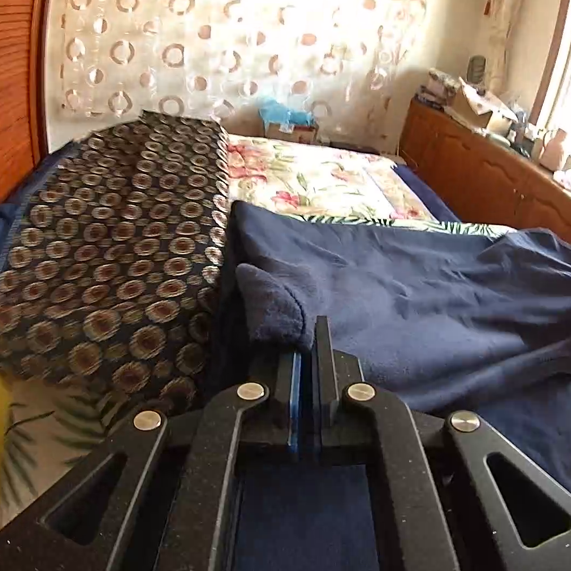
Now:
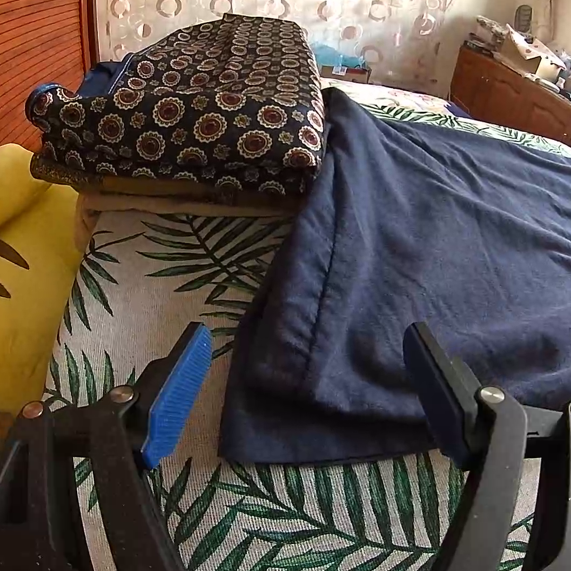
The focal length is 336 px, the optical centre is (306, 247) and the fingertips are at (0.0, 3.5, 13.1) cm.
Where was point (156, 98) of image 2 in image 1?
[32, 320]
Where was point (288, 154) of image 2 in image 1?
[165, 389]
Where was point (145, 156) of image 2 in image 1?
[32, 373]
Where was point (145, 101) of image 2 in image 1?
[21, 323]
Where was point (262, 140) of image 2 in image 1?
[138, 375]
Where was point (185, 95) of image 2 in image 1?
[58, 319]
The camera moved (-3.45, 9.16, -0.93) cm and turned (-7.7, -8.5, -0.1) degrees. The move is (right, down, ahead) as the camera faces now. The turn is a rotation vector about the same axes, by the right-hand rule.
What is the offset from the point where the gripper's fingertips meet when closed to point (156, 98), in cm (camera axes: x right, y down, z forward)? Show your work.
Match in image 1: (32, 320)
Lens distortion: too large to triangulate
Depth by eye ≈ 14.2 cm
Right of the camera ≈ -7.4 cm
Down from the camera ≈ -7.4 cm
From the fingertips = (right, down, depth) - fingertips = (-7.4, -7.4, 14.2) - (0.0, 3.5, 13.1) = (-7.4, -10.9, 1.1) cm
Between the fingers? no
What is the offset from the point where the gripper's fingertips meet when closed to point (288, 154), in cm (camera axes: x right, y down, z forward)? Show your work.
Match in image 1: (165, 389)
Lens distortion: too large to triangulate
Depth by eye ≈ 16.0 cm
Right of the camera ≈ -0.9 cm
Down from the camera ≈ -4.6 cm
From the fingertips = (right, down, depth) - fingertips = (-0.9, -4.6, 16.0) - (0.0, 3.5, 13.1) = (-0.9, -8.1, 2.9) cm
Between the fingers? no
